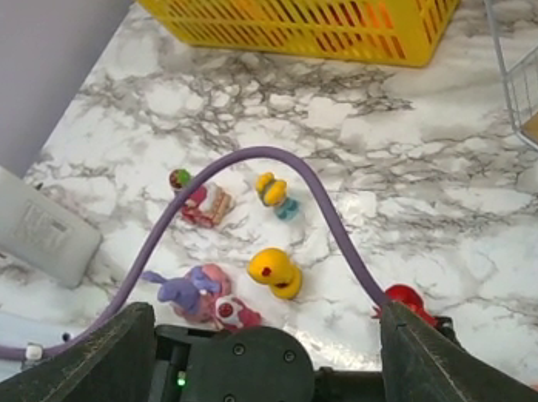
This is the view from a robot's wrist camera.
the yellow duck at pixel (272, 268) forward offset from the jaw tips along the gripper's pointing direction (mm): 245
